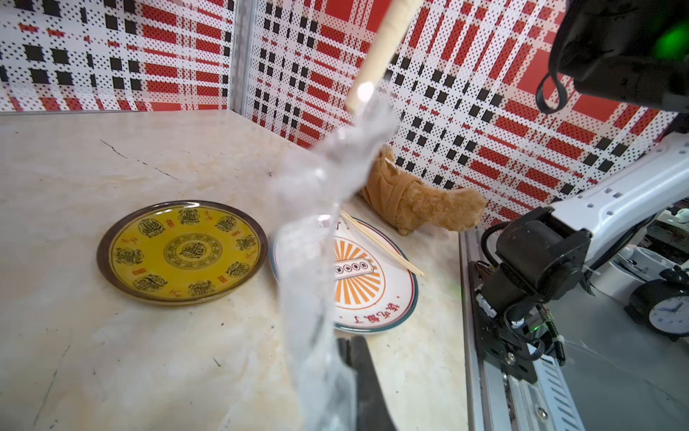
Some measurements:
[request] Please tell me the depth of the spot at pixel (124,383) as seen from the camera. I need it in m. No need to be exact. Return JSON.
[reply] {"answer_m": 0.17}
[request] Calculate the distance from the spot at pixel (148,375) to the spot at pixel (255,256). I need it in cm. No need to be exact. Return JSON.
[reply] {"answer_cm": 13}
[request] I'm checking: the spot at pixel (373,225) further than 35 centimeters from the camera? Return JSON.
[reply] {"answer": true}
